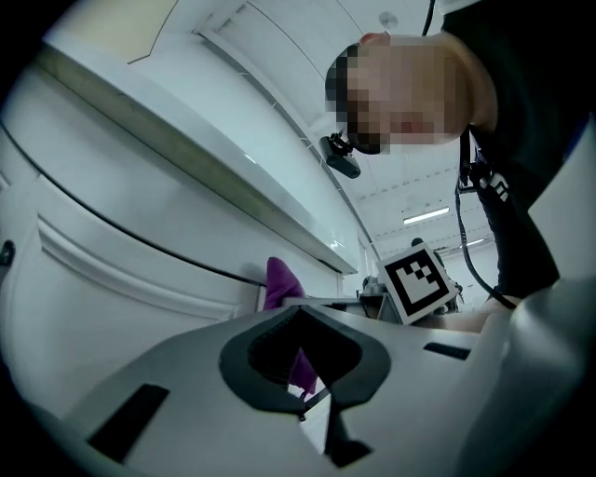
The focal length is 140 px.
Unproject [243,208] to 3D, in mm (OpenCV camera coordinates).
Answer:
(-80, -43, 192)

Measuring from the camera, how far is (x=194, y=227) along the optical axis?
0.134m

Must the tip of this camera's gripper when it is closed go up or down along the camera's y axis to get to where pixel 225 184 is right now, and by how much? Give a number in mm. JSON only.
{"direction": "up", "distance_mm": 119}

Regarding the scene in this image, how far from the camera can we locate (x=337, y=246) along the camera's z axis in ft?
1.118

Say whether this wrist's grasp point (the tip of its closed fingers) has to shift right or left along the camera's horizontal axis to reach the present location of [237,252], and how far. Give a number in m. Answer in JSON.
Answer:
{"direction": "left", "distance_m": 0.087}

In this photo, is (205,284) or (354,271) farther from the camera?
(354,271)

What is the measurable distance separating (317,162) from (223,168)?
2420mm

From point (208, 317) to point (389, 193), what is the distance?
345.6 centimetres

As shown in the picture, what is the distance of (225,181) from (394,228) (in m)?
4.730

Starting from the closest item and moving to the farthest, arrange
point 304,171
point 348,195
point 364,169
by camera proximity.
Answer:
point 304,171, point 364,169, point 348,195

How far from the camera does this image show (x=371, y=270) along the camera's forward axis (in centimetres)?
393.8

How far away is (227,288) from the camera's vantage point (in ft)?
0.489

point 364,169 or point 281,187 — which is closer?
point 281,187

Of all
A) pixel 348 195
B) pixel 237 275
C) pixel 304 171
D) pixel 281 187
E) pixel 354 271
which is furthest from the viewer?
pixel 348 195

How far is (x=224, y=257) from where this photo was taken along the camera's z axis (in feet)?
0.516

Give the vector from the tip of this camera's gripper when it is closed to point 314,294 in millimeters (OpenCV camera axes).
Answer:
(26, 73, 188)

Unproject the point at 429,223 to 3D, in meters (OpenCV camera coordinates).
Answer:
(3.880, -0.440, 3.277)

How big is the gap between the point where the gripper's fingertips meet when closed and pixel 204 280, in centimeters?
11.0

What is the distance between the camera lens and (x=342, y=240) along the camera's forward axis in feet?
7.115

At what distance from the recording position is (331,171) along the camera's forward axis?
232.4 centimetres

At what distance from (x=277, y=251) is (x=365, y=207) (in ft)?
10.771

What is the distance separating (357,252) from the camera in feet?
9.208

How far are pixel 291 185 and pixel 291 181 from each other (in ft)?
0.212

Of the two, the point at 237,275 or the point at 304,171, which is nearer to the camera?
the point at 237,275

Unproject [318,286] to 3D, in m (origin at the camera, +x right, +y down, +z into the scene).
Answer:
(0.045, 0.116, 0.323)

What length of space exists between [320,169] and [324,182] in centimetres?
28.4

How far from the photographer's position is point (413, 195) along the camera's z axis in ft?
8.749
